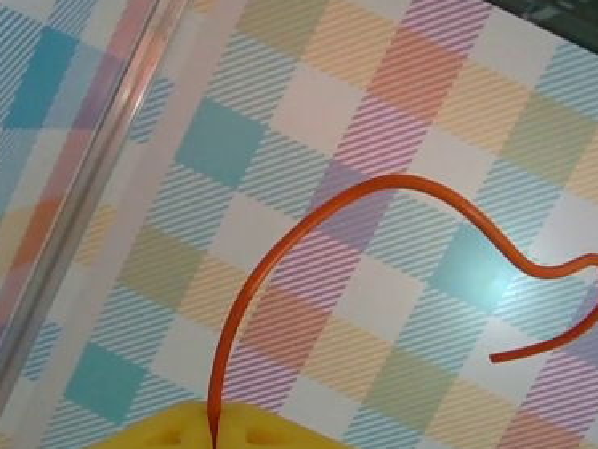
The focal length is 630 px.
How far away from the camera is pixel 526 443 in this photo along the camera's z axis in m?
0.845

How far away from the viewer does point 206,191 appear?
777 mm

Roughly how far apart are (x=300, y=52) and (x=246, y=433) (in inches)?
28.17

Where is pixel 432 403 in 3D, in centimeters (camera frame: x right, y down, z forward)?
(16.4, 22.5, 83.2)

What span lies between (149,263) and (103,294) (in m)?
0.074

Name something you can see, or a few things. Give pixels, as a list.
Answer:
- thin orange cable (334, 204)

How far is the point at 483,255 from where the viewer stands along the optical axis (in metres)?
0.806

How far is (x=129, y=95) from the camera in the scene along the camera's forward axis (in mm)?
734

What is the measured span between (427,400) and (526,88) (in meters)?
0.400

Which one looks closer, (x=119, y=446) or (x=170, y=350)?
(x=119, y=446)

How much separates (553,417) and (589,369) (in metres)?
0.074

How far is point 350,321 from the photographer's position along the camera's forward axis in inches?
31.93

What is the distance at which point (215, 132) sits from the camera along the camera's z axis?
766 mm

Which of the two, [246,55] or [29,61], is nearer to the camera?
[29,61]

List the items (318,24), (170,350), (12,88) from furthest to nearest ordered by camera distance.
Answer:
(170,350)
(318,24)
(12,88)

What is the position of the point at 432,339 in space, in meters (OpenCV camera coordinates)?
(0.162, 0.142, 0.820)

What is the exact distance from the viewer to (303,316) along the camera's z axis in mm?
808

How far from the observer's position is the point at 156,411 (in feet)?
2.684
